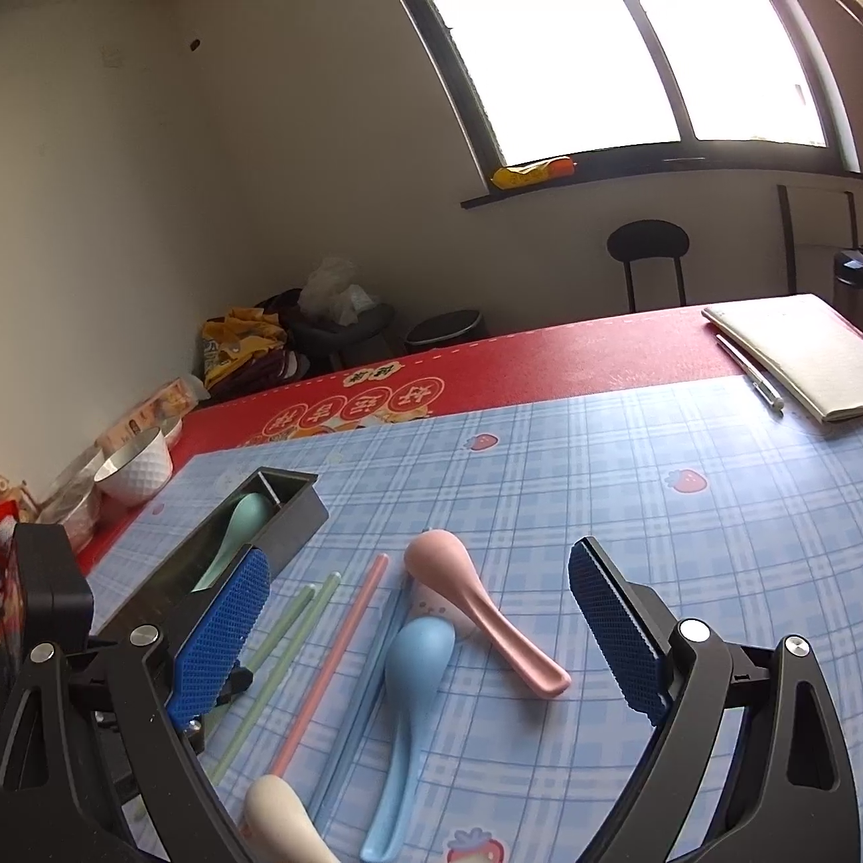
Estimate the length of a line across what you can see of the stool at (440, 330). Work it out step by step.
Physical size ≈ 24.0 cm
Edges: (405, 338), (484, 322)
Size in pixels = √((484 − 405)² + (338 − 322)²) = 81 px
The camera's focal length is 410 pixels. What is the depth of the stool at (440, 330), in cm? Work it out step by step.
Distance = focal length × physical size / size in pixels = 410 × 24.0 / 81 = 121.5 cm
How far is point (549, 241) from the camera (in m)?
1.062
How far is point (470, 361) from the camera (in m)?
0.527
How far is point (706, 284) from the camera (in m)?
0.950
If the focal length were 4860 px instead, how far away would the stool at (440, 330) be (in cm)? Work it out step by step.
Distance = focal length × physical size / size in pixels = 4860 × 24.0 / 81 = 1440.0 cm
